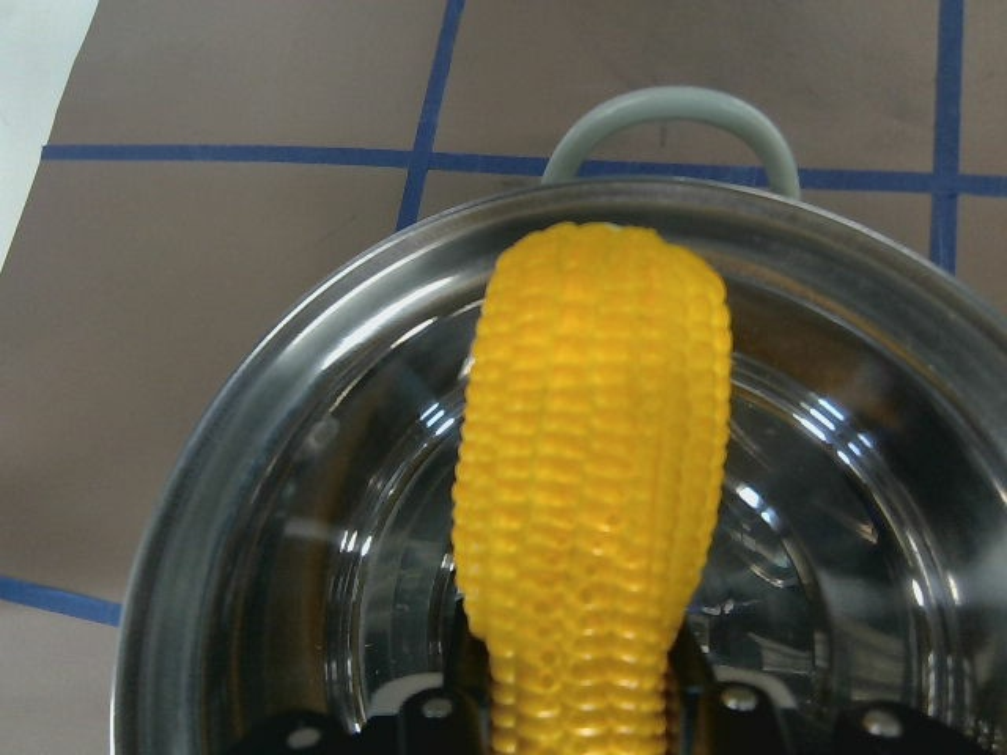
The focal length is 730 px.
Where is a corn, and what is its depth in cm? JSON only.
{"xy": [600, 392], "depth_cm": 13.8}
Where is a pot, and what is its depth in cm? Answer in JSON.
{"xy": [837, 447], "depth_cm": 20.8}
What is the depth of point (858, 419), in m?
0.198
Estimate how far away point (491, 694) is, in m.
0.134
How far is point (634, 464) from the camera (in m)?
0.135
